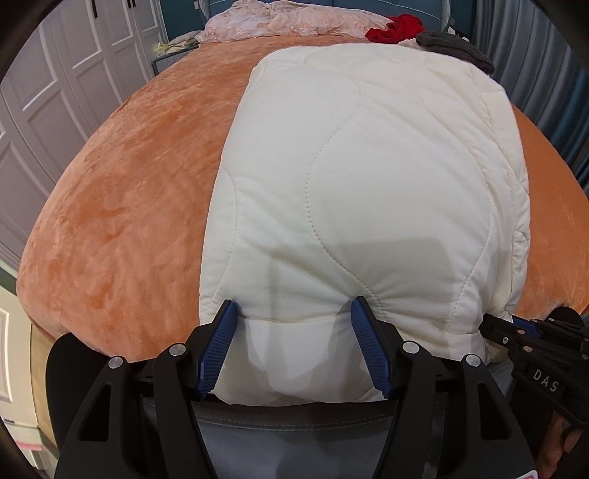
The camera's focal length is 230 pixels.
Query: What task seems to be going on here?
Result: Handling or folding bedding
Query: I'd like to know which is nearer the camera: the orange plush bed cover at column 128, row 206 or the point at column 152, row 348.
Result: the point at column 152, row 348
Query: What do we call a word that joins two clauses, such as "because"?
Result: A word that joins two clauses is called a conjunction.
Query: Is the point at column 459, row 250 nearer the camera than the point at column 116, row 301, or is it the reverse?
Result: the point at column 459, row 250
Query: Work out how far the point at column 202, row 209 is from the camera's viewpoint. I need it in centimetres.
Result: ~21.3 centimeters
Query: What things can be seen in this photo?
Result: White quilted item, bed, cover, curtain, cabinet doors, fabrics, gripper
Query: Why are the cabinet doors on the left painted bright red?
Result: The cabinet doors on the left aren't bright red; they are a pale grey or white.
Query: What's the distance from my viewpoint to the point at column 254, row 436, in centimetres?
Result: ~13.7 centimeters
